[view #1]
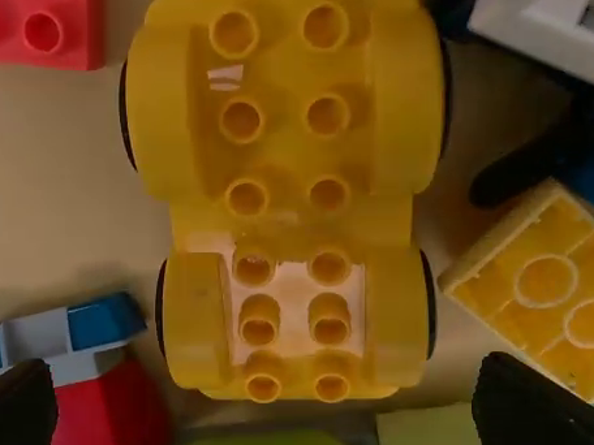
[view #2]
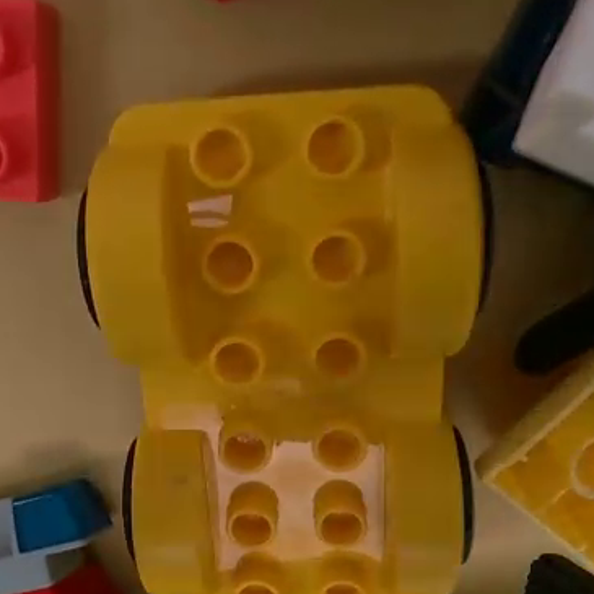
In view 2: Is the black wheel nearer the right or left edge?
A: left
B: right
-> A
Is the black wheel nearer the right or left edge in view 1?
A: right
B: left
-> B
